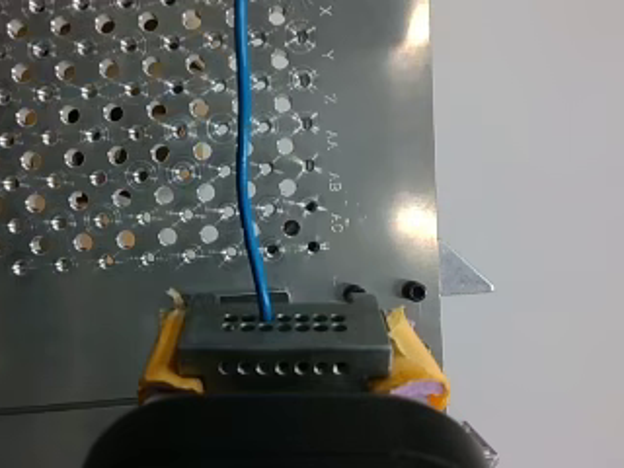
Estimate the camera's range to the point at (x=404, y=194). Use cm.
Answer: 29.0
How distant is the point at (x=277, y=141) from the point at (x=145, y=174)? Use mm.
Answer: 65
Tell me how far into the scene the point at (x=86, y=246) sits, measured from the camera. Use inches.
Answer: 10.8
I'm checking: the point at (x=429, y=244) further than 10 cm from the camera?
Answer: yes
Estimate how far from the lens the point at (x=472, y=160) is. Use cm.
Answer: 31.3
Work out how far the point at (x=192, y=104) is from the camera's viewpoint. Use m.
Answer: 0.276
